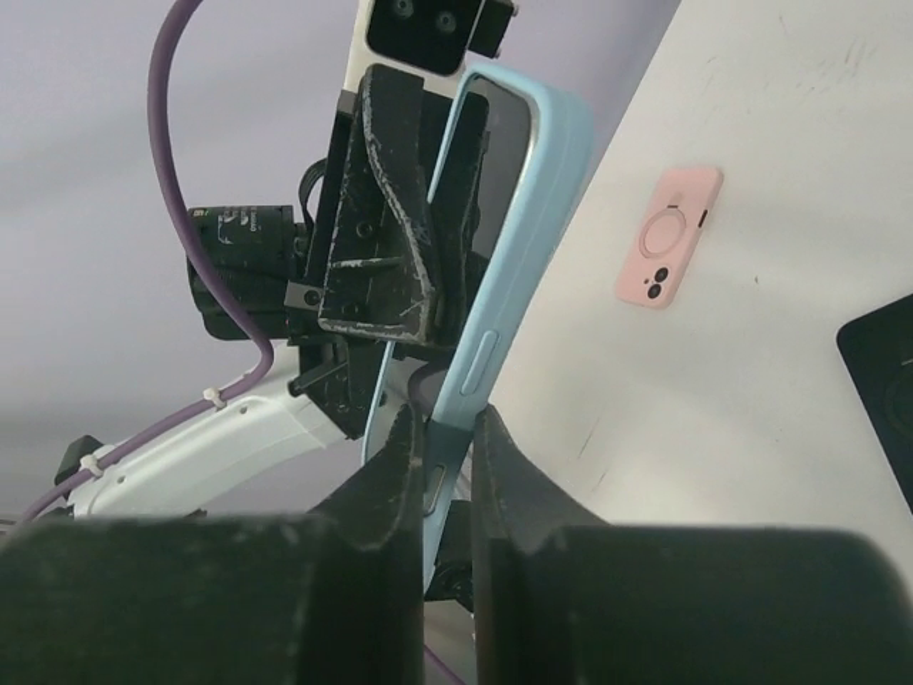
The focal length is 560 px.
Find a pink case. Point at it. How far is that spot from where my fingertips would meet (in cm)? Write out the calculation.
Where the fingertips would meet: pixel (452, 415), depth ≈ 14.9 cm
Pink case: pixel (686, 193), depth ≈ 56.3 cm
Ahead = object depth − fingertip depth = 56.3 − 14.9 = 41.4 cm
Right of the fingertips ≈ 23.4 cm
Down from the fingertips ≈ -17.6 cm
Total distance = √(ahead² + right² + down²) = √(41.4² + 23.4² + (-17.6)²) = 50.7 cm
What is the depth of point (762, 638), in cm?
3.0
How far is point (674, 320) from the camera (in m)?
0.537
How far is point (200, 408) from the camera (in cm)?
34.4
